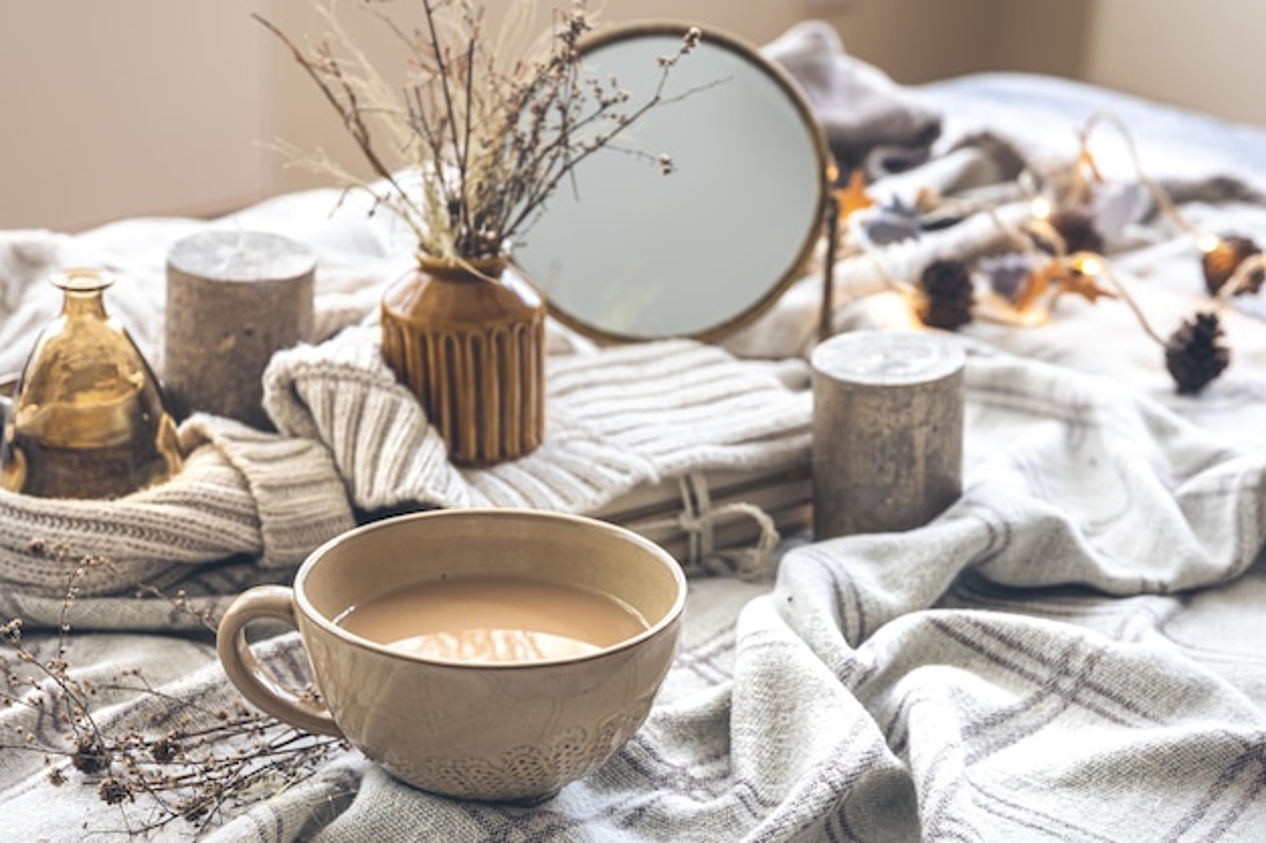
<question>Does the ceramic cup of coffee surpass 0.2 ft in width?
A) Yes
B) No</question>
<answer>A</answer>
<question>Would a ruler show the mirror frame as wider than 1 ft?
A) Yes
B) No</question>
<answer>B</answer>
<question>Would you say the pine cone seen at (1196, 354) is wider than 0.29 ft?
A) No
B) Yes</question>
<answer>A</answer>
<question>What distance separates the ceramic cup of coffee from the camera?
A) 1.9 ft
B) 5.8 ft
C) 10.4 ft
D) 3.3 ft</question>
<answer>D</answer>
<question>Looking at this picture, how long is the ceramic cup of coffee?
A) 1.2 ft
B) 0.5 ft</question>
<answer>B</answer>
